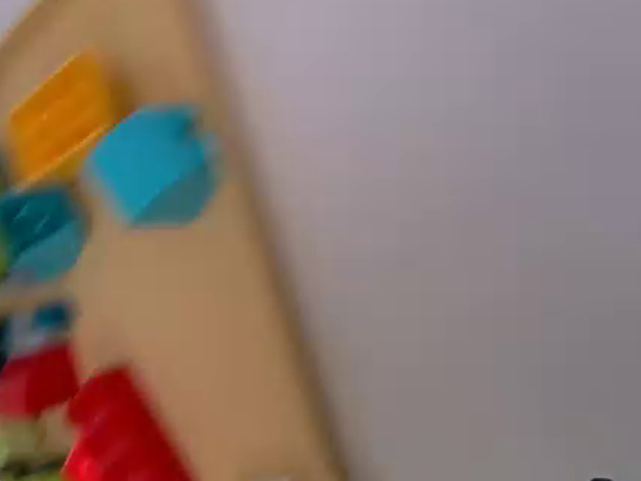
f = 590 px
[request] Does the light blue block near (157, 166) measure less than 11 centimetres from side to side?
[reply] yes
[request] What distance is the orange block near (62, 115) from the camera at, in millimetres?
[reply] approximately 225 millimetres
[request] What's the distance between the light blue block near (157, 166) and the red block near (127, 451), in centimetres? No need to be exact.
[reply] approximately 12 centimetres
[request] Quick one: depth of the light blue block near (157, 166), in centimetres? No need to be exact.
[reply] approximately 20 centimetres
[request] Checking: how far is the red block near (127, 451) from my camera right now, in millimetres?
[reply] approximately 245 millimetres
